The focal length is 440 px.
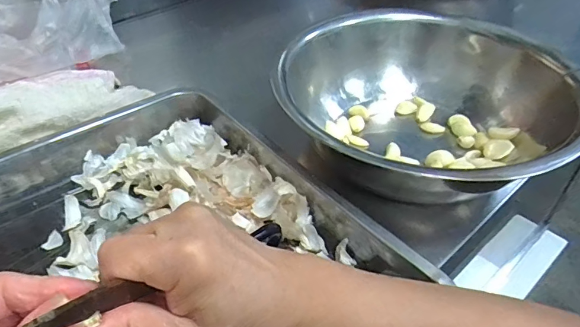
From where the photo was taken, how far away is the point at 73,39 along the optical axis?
1.828ft

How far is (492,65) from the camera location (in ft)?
1.638

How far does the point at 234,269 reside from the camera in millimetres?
219

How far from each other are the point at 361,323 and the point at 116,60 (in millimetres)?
1118

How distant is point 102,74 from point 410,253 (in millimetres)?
431

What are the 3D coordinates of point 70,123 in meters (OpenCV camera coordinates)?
(-0.253, -0.046, 0.496)

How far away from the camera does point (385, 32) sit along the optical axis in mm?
546

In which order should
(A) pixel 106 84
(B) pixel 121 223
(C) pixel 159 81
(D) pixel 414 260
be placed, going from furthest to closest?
(C) pixel 159 81
(A) pixel 106 84
(B) pixel 121 223
(D) pixel 414 260

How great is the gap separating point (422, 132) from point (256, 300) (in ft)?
1.252

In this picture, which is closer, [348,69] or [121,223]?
[121,223]

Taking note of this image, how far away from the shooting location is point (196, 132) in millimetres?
474

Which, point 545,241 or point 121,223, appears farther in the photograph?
point 545,241

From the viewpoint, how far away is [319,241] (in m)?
0.402

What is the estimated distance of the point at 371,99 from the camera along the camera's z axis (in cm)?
55.6

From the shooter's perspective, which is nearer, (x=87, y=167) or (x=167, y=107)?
(x=87, y=167)

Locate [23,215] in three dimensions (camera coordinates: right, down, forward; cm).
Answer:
(-25.9, 5.1, 41.2)

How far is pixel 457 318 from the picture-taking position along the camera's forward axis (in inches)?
9.92

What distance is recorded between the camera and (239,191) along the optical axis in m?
0.420

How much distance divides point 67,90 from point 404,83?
41.4cm

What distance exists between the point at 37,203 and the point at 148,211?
0.371 ft

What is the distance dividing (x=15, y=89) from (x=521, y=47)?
1.837 ft

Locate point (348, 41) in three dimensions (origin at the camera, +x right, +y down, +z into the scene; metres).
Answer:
(0.070, -0.147, 0.543)

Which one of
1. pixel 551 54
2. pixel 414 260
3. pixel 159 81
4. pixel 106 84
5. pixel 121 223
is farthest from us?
pixel 159 81
